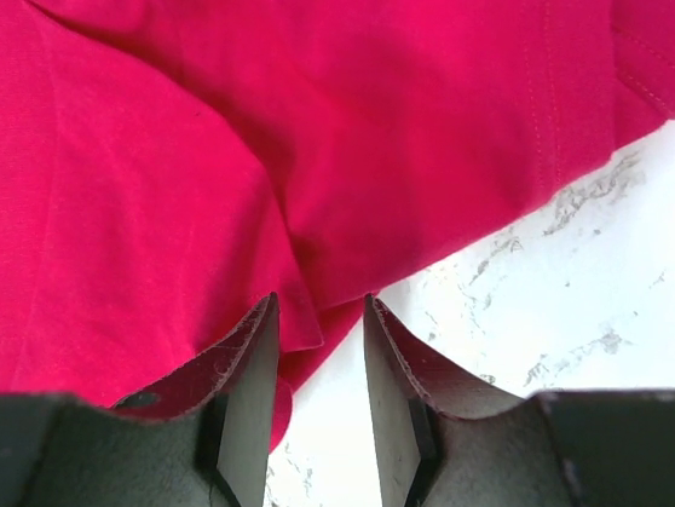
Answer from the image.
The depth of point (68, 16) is 5.9in.
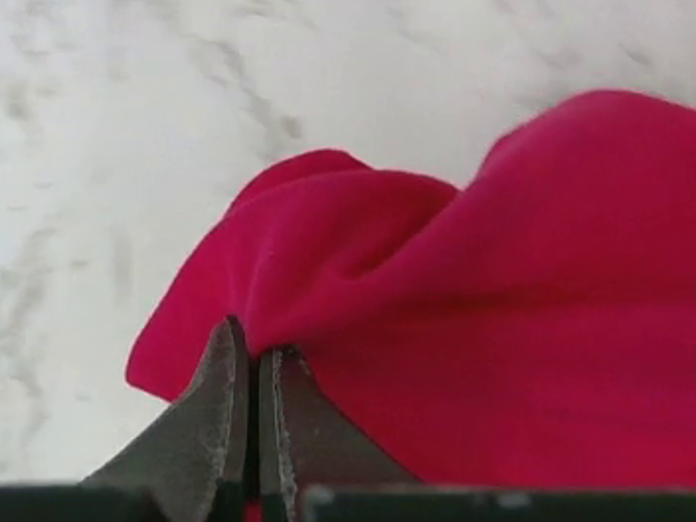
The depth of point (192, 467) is 3.2in.
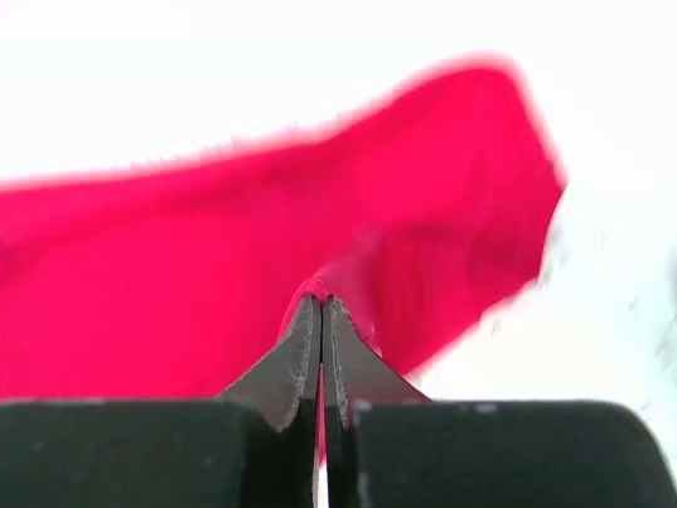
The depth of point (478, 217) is 15.8in.
